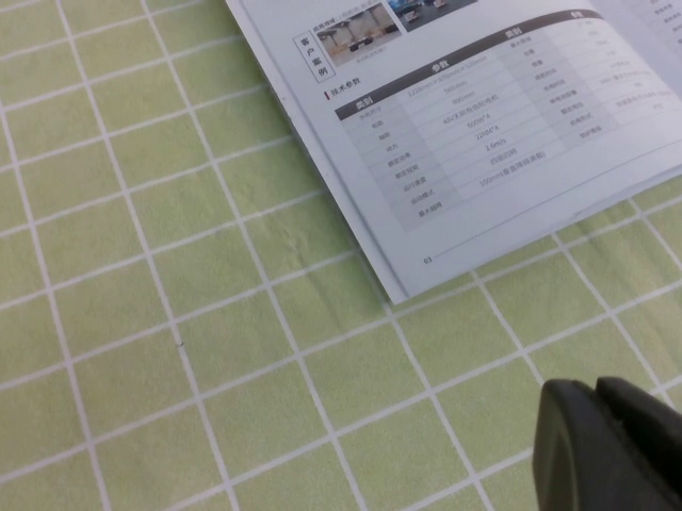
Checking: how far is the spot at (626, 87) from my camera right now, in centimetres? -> 35.1 cm
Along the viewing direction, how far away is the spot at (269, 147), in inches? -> 14.3 in
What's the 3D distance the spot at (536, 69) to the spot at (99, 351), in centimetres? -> 27.2 cm
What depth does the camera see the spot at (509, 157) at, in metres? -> 0.334 m
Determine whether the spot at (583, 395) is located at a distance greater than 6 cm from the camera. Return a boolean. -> true
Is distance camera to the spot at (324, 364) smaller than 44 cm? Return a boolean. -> true
